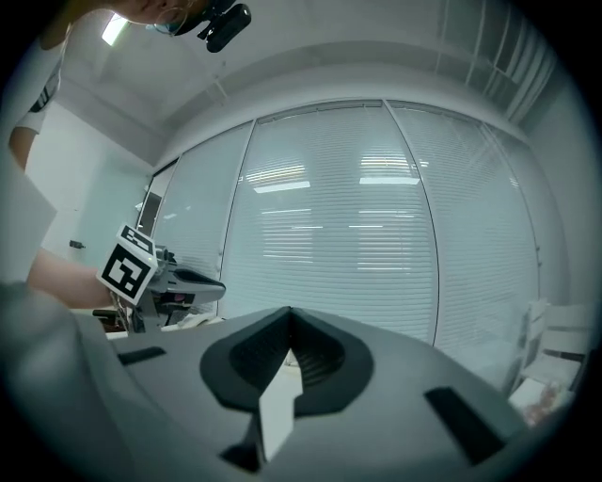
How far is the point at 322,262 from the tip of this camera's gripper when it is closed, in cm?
53.3

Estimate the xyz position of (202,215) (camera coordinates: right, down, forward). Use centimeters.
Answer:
(-69.6, -17.6, 89.6)

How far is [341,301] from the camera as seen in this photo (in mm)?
566

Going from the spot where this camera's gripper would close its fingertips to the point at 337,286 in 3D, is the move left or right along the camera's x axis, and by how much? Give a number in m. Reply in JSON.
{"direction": "right", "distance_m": 0.168}

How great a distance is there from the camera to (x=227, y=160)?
0.97m

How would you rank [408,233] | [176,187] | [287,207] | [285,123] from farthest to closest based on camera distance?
[176,187]
[285,123]
[287,207]
[408,233]

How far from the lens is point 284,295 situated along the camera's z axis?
63.5 centimetres

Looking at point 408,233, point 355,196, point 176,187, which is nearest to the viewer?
point 408,233

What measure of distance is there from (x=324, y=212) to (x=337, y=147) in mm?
437

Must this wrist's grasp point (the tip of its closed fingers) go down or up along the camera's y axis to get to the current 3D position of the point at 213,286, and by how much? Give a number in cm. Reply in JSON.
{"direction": "down", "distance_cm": 2.8}

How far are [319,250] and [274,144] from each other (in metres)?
0.81

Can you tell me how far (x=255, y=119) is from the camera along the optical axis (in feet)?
3.35

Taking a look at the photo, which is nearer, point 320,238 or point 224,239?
point 320,238

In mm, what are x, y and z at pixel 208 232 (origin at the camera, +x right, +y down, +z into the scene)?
(-601, -44, 840)

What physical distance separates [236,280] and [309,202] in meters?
0.56

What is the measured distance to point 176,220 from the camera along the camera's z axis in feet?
3.24

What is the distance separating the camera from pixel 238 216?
2.644 ft

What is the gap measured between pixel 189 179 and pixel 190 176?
0.03 m

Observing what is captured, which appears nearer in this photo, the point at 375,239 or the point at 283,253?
the point at 375,239

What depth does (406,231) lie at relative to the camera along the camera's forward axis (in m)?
0.55

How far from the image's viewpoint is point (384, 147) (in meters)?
0.67

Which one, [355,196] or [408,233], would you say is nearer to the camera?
[408,233]

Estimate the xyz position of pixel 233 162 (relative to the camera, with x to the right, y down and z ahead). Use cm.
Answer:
(-50.0, -58.4, 94.1)

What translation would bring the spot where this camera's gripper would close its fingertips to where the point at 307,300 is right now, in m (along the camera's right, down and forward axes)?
(0.039, 0.220, 0.498)

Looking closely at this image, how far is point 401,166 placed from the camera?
0.62 metres

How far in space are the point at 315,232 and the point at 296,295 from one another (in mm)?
305

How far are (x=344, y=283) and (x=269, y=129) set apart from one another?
1.21 metres
